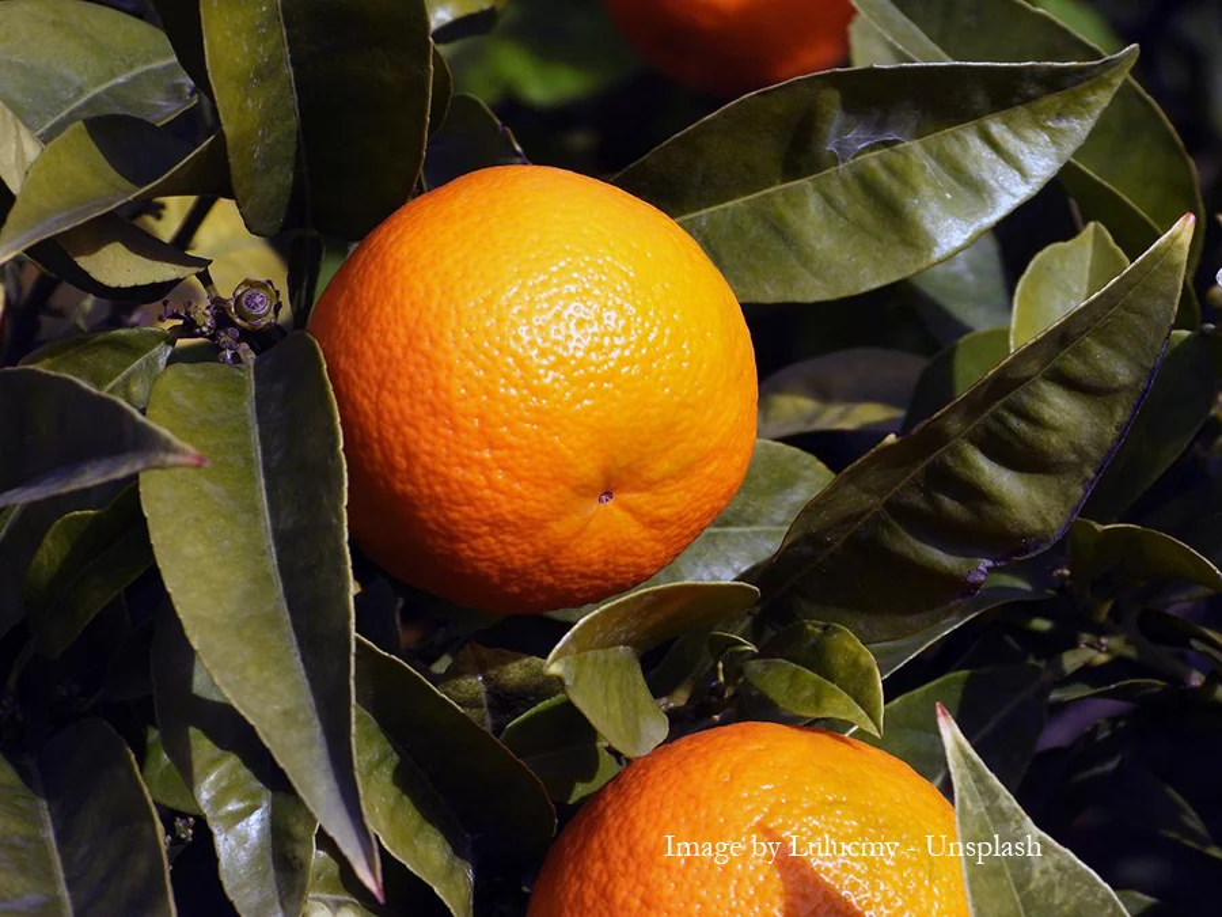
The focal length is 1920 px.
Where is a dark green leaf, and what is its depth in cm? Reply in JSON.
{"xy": [266, 565], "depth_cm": 29.8}
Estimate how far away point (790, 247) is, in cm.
37.4
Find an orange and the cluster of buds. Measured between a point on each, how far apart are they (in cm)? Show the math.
Orange: at (534, 390), depth: about 30.9 cm
Cluster of buds: at (231, 319), depth: about 35.0 cm
Gap across the image: about 5.9 cm
Depth gap = 35.0 - 30.9 = 4.1 cm
Distance = sqrt(gap across the image^2 + depth gap^2) = sqrt(5.9^2 + 4.1^2) = 7.2 cm
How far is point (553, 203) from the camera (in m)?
0.324
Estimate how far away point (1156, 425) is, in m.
0.411
